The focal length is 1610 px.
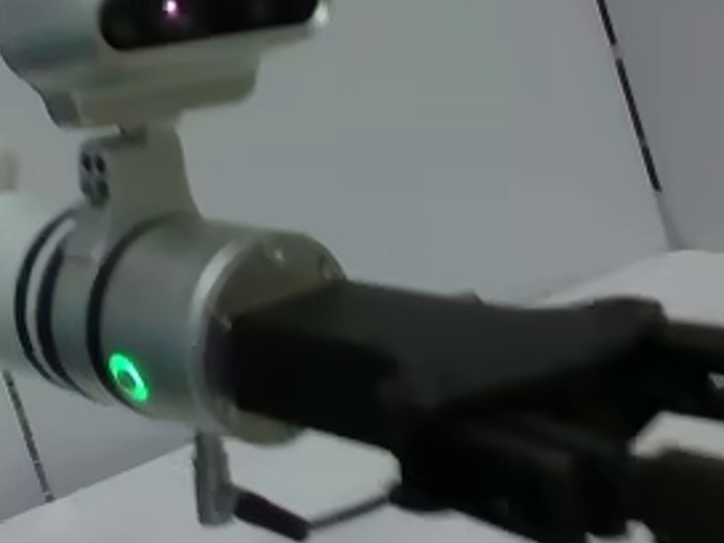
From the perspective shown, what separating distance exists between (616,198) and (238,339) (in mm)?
607

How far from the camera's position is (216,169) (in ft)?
3.002

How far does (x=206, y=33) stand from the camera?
0.438 m

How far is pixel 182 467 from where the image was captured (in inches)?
34.39

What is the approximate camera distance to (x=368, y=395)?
1.308 feet

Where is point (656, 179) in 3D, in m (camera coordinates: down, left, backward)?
(-0.057, -0.178, -1.008)

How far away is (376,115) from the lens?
944 mm

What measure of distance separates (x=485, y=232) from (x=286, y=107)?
0.147 metres

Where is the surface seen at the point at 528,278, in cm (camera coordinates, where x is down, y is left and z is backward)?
(0.3, -9.9, -99.2)

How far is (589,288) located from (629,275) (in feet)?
0.080

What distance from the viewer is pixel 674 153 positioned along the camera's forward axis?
979 mm

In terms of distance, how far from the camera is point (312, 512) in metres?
0.758

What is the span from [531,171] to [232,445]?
0.251 metres

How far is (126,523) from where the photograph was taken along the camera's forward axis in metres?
0.816

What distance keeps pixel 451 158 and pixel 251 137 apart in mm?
124

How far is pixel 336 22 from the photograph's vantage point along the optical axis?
927 mm

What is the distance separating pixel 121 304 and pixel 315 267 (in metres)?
0.056

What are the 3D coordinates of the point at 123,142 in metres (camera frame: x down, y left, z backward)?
(-0.038, 0.070, -0.470)
